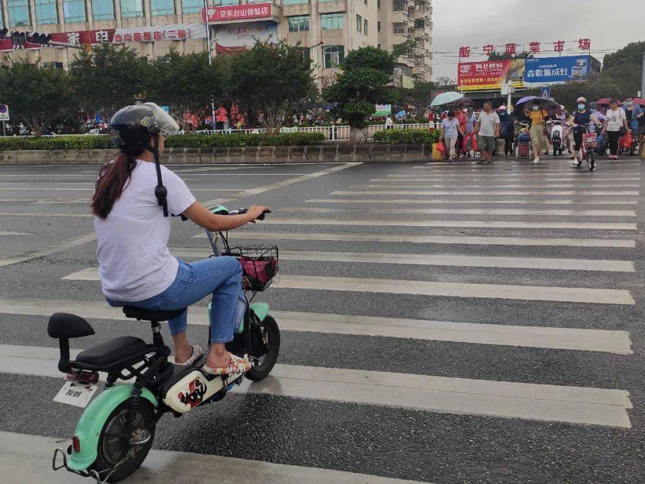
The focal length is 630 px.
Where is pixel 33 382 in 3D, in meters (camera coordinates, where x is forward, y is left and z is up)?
(4.22, 1.95, -0.94)

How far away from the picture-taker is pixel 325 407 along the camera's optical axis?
12.2ft

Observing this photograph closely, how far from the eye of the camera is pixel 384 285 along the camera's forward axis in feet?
20.4

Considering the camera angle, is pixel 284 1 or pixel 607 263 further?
pixel 284 1

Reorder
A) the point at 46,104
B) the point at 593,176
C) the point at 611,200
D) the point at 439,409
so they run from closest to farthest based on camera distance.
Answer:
the point at 439,409 < the point at 611,200 < the point at 593,176 < the point at 46,104

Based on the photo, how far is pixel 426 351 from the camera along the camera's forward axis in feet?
14.9

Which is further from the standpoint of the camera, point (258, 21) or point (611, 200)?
point (258, 21)

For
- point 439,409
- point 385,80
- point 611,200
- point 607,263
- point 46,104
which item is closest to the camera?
point 439,409

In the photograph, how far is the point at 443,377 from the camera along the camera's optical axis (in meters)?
4.08

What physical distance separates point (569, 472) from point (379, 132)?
20.2 metres

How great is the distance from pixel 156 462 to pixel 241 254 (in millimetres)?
1255

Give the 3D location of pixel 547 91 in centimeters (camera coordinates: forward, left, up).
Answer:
(4720, -1696, 1134)

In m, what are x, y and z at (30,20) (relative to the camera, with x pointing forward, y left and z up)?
(62.56, 29.13, 22.09)

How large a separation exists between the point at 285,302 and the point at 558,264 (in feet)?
10.1

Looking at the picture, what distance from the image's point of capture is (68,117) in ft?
117

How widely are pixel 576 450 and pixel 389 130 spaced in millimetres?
20006

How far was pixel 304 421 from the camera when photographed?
141 inches

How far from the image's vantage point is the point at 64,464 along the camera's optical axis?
2900 mm

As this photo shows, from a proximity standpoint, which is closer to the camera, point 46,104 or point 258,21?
point 46,104

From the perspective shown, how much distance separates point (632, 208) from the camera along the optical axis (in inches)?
395

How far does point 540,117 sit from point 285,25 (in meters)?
43.9

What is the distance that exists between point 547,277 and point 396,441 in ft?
11.7

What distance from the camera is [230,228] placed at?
327 cm
